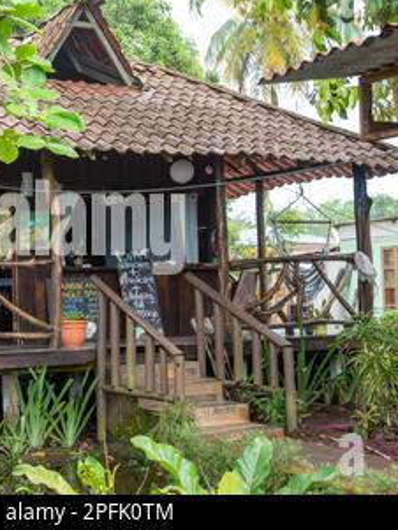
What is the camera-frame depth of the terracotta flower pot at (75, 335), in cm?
856.2
